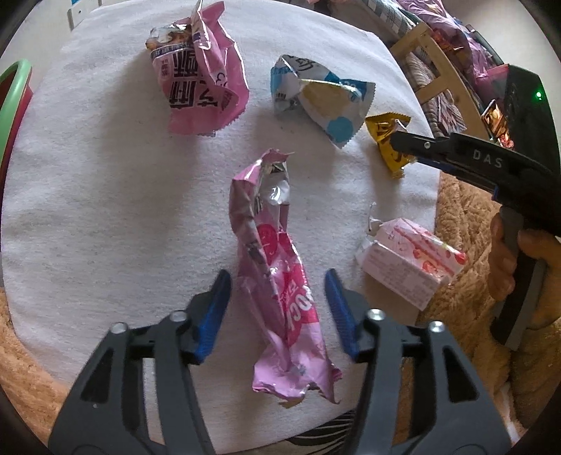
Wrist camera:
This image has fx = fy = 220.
What's the distance to the surface at x=208, y=375 from the camera position? 11.0 cm
Give the depth of the surface at x=152, y=208 relative to the camera. 11.8 cm
For this photo, is the surface at x=128, y=186 or the surface at x=459, y=284 closer to the camera? The surface at x=128, y=186
